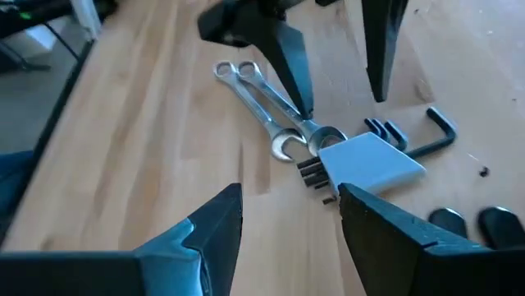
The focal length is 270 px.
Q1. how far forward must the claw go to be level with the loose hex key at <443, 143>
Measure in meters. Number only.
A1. 0.075

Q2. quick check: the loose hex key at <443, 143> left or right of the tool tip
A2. right

